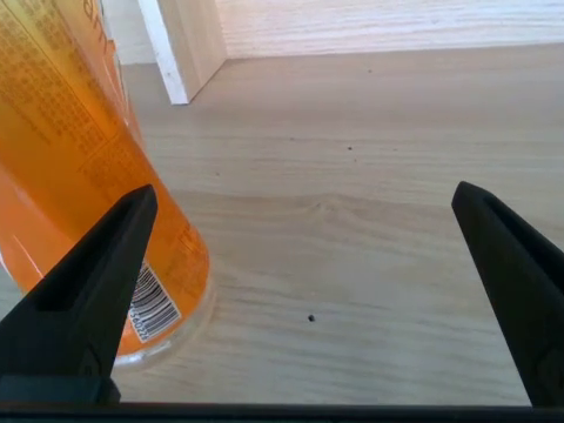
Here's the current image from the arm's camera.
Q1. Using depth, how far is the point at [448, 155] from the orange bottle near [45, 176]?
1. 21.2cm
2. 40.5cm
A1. 1

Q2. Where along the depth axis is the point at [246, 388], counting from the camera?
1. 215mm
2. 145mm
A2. 2

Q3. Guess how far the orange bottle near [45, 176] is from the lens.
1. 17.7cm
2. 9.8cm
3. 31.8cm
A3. 2

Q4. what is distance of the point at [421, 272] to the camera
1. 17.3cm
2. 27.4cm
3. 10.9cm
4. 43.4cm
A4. 1

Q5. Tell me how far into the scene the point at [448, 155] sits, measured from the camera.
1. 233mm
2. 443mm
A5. 1

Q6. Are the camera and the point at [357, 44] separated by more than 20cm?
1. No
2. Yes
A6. 2

